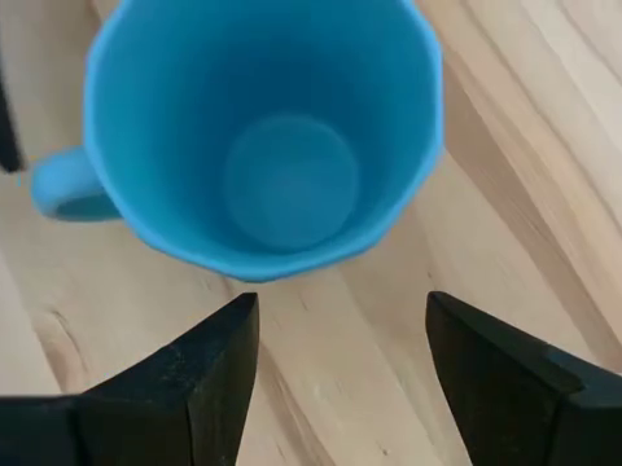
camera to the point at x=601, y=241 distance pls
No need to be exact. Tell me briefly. Maybe 19cm.
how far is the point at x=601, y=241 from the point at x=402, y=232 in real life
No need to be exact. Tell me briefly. Somewhere around 9cm.
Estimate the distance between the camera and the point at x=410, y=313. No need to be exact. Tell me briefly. Somewhere near 19cm.
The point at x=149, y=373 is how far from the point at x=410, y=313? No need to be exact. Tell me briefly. Straight line: 14cm.
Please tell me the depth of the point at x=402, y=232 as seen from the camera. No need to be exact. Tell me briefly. Approximately 19cm.
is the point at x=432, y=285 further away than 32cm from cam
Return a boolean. false
